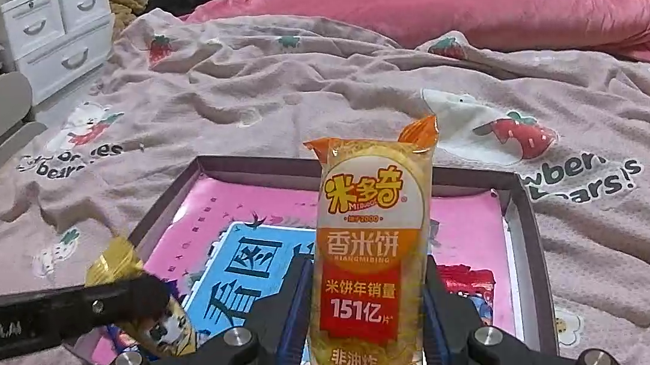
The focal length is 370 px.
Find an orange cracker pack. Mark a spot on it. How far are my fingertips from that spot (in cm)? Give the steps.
Where the fingertips would meet: pixel (367, 272), depth ≈ 12.9 cm
Orange cracker pack: pixel (376, 185), depth ≈ 11.1 cm
Forward = object depth - fingertip depth = 11.1 - 12.9 = -1.8 cm
Right of the fingertips ≈ 0.3 cm
Down from the fingertips ≈ -3.2 cm
Distance = sqrt(forward^2 + right^2 + down^2) = sqrt((-1.8)^2 + 0.3^2 + (-3.2)^2) = 3.7 cm
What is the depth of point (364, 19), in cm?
63.3
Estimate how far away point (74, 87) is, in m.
1.11
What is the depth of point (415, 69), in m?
0.52
